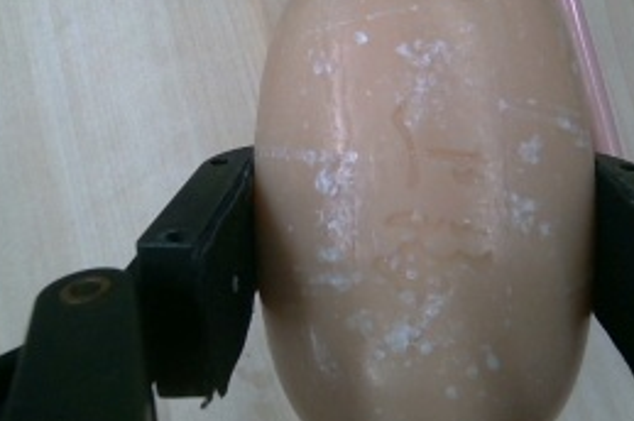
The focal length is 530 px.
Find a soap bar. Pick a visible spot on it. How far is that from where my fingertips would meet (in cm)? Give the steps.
Where the fingertips would meet: at (406, 175), depth ≈ 11.2 cm
Soap bar: at (424, 187), depth ≈ 6.9 cm
Ahead = object depth − fingertip depth = 6.9 − 11.2 = -4.3 cm
Right of the fingertips ≈ -0.1 cm
Down from the fingertips ≈ -0.1 cm
Total distance = √(ahead² + right² + down²) = √((-4.3)² + (-0.1)² + (-0.1)²) = 4.3 cm
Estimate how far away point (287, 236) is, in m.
0.075
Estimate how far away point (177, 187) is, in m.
0.185
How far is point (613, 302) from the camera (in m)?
0.078
